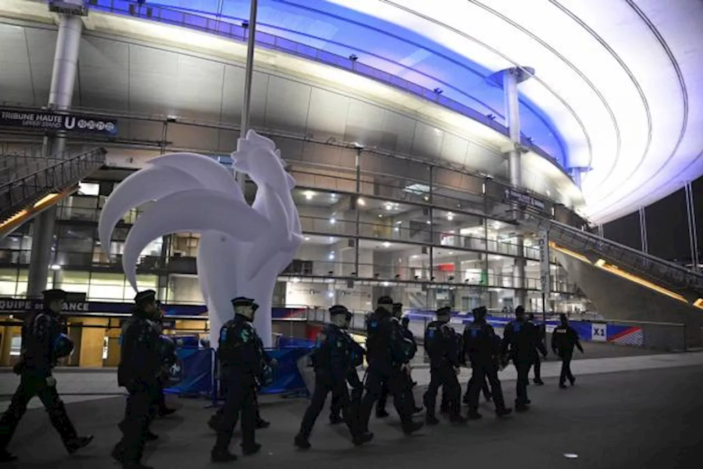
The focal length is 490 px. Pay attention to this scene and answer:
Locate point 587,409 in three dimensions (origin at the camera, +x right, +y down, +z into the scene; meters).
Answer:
(4.24, 3.15, 8.75)

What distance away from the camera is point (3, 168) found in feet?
68.0

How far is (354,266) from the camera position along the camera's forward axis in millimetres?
33875

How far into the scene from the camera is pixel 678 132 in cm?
4716

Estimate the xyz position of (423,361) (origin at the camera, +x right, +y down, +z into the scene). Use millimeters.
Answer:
(2225, 3929, 15125)

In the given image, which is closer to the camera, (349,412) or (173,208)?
(349,412)

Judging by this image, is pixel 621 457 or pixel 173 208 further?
pixel 173 208

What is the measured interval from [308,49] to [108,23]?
11016 millimetres

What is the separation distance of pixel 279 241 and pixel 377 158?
2357cm

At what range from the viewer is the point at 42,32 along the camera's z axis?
84.1 feet

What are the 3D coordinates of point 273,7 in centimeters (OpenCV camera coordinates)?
(-505, -1462, 3145)

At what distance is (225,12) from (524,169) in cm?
2720

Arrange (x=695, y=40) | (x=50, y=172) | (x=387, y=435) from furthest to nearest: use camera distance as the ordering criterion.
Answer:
(x=695, y=40)
(x=50, y=172)
(x=387, y=435)

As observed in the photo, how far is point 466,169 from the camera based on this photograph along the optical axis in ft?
124

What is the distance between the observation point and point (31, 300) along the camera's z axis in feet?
59.9

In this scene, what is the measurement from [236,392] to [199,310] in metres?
21.8

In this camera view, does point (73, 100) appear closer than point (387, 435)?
No

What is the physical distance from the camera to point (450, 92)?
38.2m

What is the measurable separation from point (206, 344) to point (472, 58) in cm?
3276

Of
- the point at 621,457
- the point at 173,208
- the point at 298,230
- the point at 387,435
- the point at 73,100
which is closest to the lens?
the point at 621,457

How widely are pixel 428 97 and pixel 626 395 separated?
26.6 metres

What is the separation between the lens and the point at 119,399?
9.02m

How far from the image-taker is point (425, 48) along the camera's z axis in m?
35.4
